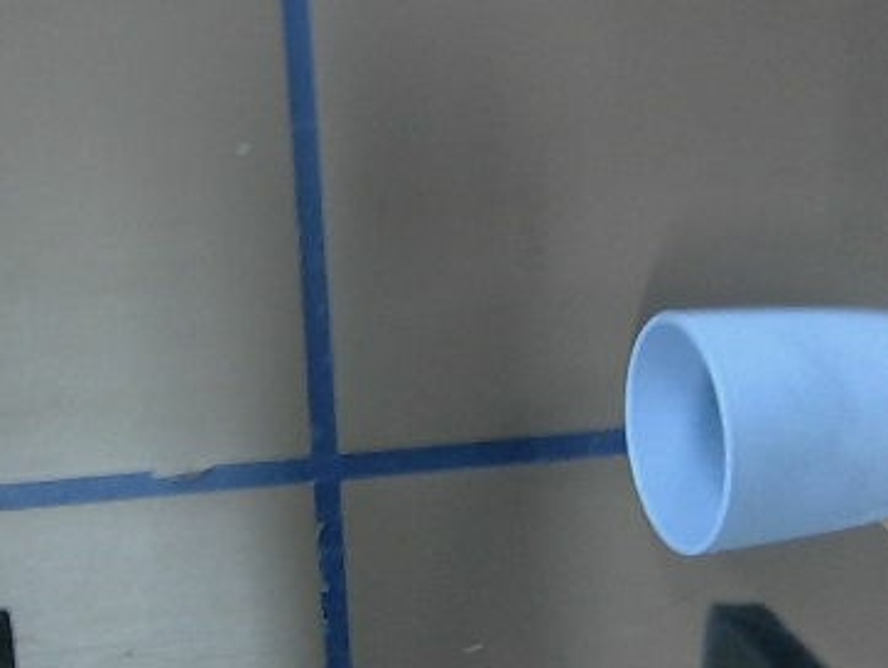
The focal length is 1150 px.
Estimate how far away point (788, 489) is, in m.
0.351
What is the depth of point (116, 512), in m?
0.420
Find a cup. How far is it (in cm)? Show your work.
Location: (776, 421)
Endpoints: (824, 310), (824, 531)
Span in the image = 531 − 310 = 221 px
Physical span ≈ 7.2 cm
Depth = focal length × physical span ÷ span in the image = 1150 × 7.2 ÷ 221 = 37.5 cm
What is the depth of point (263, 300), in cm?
41.0
